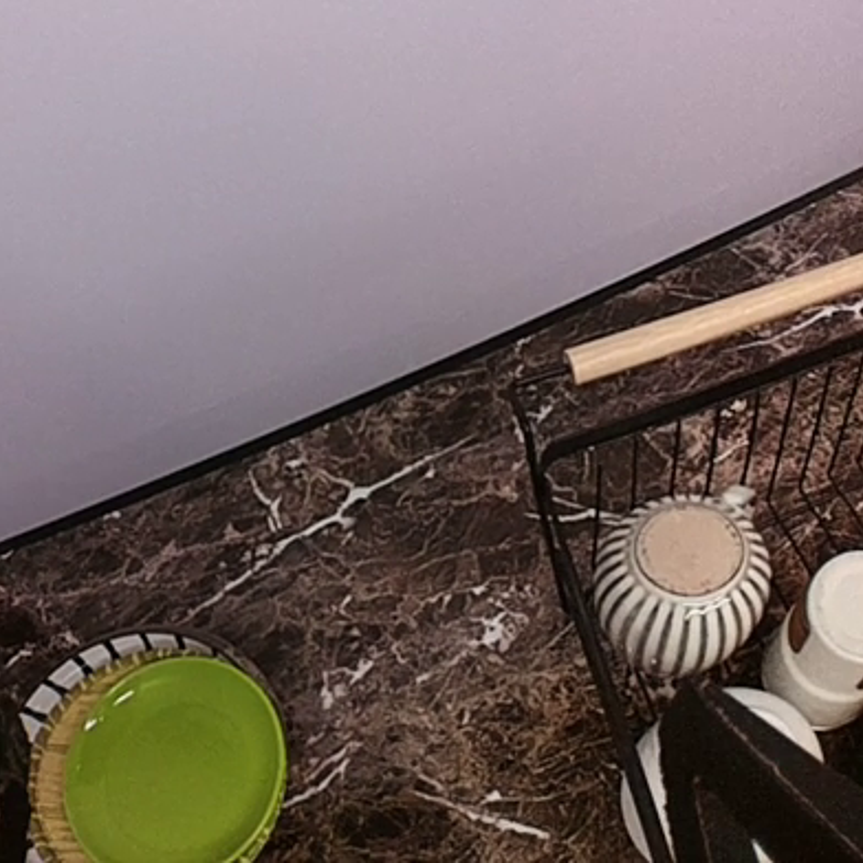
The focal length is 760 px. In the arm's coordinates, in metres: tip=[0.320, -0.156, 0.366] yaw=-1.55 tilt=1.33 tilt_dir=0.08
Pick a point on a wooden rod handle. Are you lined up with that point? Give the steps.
Wooden rod handle: at (599, 357)
Spot straight below the gripper: below the picture
Offset right in the picture ~ 0.092 m
Offset up in the picture ~ 0.226 m
Picture right, in the arm's axes = (cos(yaw), sin(yaw)) = (cos(-1.55), sin(-1.55)) = (0.021, -1.000)
Picture up, in the arm's axes = (-sin(yaw), cos(yaw)) = (1.000, 0.021)
Move = offset right * picture right + offset up * picture up = 0.092 * (0.021, -1.000) + 0.226 * (1.000, 0.021) = (0.228, -0.087) m
Goal = tip + move = (0.320, -0.156) + (0.228, -0.087) = (0.548, -0.243) m
Length of the move = sqrt(0.228**2 + (-0.087)**2) = 0.244 m
Lined up (within 0.02 m)? 0.244 >= 0.02, so no
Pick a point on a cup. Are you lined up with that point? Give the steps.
Cup: at (848, 632)
Spot straight below the gripper: below the picture
Offset right in the picture ~ 0.190 m
Offset up in the picture ~ 0.094 m
Picture right, in the arm's axes = (cos(yaw), sin(yaw)) = (cos(-1.55), sin(-1.55)) = (0.021, -1.000)
Picture up, in the arm's axes = (-sin(yaw), cos(yaw)) = (1.000, 0.021)
Move = offset right * picture right + offset up * picture up = 0.190 * (0.021, -1.000) + 0.094 * (1.000, 0.021) = (0.098, -0.188) m
Goal = tip + move = (0.320, -0.156) + (0.098, -0.188) = (0.418, -0.344) m
Length of the move = sqrt(0.098**2 + (-0.188)**2) = 0.212 m
Lined up (within 0.02 m)? 0.212 >= 0.02, so no
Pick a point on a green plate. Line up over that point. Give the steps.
Green plate: at (175, 776)
Spot straight below the gripper: below the picture
Offset right in the picture ~ -0.184 m
Offset up in the picture ~ 0.110 m
Picture right, in the arm's axes = (cos(yaw), sin(yaw)) = (cos(-1.55), sin(-1.55)) = (0.021, -1.000)
Picture up, in the arm's axes = (-sin(yaw), cos(yaw)) = (1.000, 0.021)
Move = offset right * picture right + offset up * picture up = -0.184 * (0.021, -1.000) + 0.110 * (1.000, 0.021) = (0.106, 0.186) m
Goal = tip + move = (0.320, -0.156) + (0.106, 0.186) = (0.426, 0.030) m
Length of the move = sqrt(0.106**2 + 0.186**2) = 0.214 m
Already lined up (within 0.02 m)? 0.214 >= 0.02, so no
